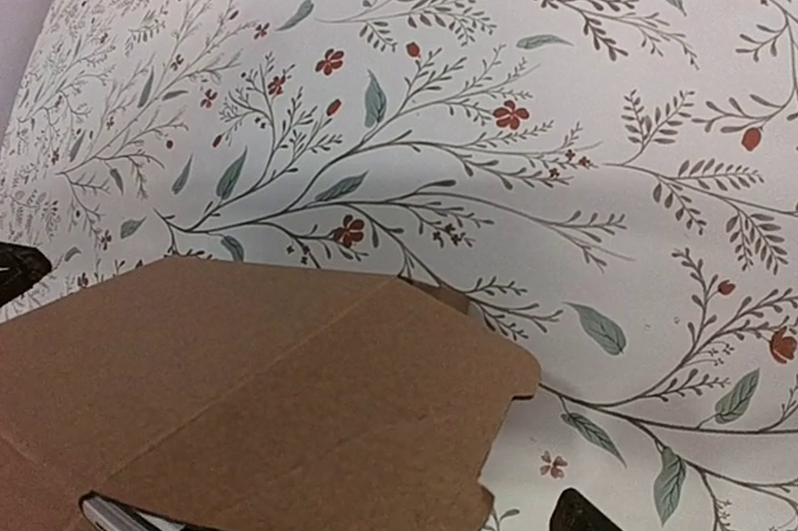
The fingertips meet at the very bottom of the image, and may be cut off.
Camera frame vertical offset sign from the gripper axis for the floral cloth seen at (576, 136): Up
the box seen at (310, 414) vert. offset from the tool axis, wrist cam: Up by 3.3 cm
TCP lateral offset to the box: Left by 1.4 cm
forward distance from the fingertips along the approach axis to the floral cloth: 11.9 cm
the box depth estimate: 7.7 cm
the floral cloth lateral displacement from the jaws: Right by 7.5 cm
